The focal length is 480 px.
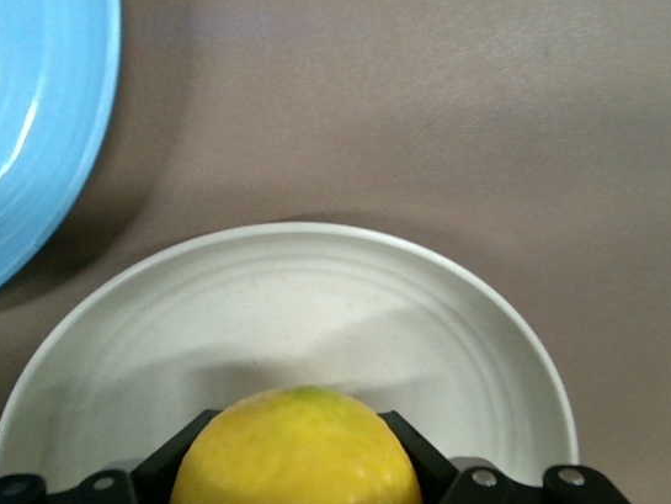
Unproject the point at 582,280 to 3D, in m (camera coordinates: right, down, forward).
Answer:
(0.096, 0.011, 0.184)

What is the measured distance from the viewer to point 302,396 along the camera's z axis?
0.127 metres

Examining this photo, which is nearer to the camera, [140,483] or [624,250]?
[140,483]

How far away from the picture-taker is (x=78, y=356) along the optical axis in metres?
0.157

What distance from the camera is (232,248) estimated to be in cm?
15.6

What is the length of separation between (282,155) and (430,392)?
0.102 m

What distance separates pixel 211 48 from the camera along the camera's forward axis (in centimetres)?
15.5

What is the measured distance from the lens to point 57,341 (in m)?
0.147

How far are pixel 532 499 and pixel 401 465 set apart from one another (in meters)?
0.029

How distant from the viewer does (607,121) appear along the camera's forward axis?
171mm

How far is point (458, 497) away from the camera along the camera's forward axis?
100 millimetres

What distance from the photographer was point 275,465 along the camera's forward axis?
10.8cm

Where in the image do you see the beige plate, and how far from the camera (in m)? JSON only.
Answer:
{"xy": [305, 307], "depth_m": 0.169}

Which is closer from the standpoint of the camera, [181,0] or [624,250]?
[181,0]

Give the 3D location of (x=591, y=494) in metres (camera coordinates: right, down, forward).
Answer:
(0.054, 0.051, 0.100)

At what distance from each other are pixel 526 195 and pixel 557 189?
0.012m

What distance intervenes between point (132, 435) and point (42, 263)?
70 millimetres

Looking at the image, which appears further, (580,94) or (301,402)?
(580,94)

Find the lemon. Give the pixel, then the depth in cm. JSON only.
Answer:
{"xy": [293, 466], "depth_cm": 10.7}
